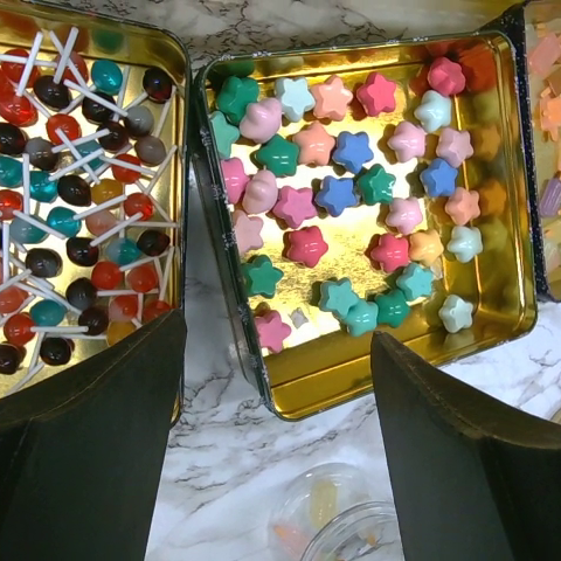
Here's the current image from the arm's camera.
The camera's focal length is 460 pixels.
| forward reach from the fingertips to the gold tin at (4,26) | 12 cm |
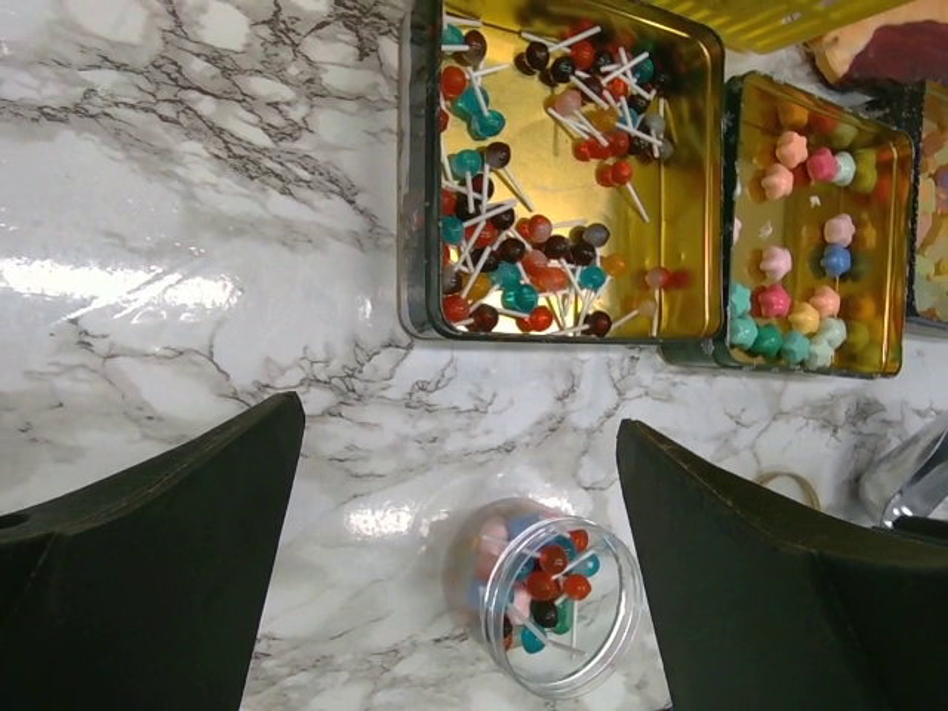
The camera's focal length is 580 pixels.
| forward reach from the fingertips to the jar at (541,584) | 2 cm |
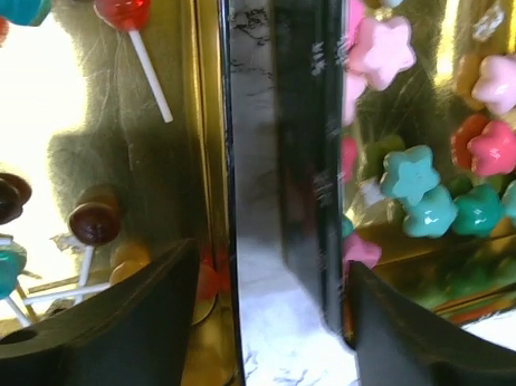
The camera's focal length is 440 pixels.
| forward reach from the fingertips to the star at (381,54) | 6 cm |
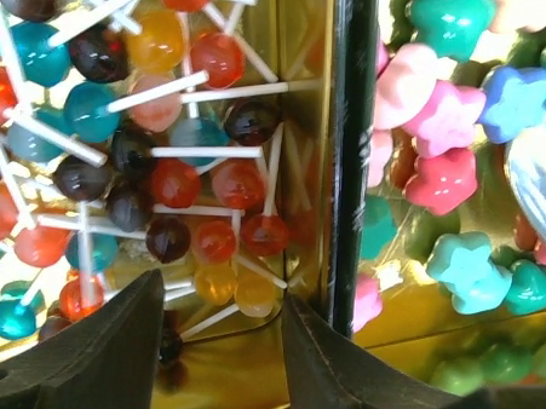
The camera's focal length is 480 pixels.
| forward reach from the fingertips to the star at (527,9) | 4 cm |
